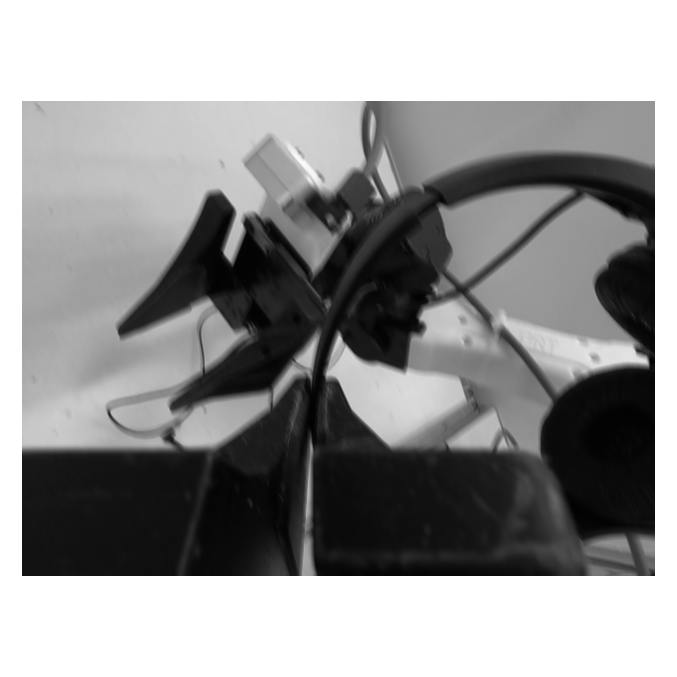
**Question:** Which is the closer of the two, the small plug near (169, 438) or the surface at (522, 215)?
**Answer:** small plug near (169, 438)

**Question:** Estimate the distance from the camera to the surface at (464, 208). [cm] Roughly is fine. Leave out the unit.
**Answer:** 77

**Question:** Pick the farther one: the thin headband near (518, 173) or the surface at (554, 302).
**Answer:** surface at (554, 302)

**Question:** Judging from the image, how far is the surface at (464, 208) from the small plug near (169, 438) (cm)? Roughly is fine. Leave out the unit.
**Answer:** 68

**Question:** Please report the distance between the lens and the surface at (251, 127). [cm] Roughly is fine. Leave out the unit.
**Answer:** 59

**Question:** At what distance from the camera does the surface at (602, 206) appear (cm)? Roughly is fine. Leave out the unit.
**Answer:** 61

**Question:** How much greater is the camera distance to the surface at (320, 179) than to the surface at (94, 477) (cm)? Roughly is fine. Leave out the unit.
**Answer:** 18

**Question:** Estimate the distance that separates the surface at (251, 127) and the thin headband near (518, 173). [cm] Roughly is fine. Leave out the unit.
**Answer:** 59

